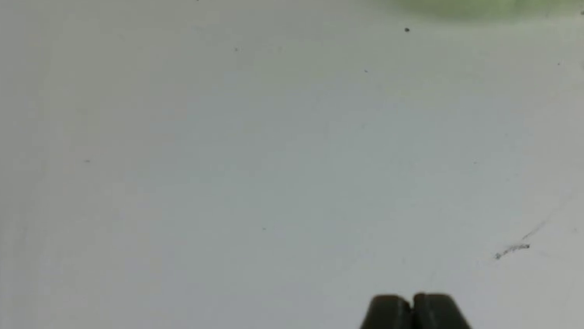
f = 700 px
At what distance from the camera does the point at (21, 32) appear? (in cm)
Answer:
51.0 centimetres.
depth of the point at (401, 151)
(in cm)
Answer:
36.0 centimetres.
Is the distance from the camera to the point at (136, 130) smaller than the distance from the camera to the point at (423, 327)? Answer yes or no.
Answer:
No.
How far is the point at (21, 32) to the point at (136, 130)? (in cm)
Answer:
13.7 centimetres.
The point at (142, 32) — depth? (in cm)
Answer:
46.6 centimetres.
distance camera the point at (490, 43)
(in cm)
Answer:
36.5 centimetres.
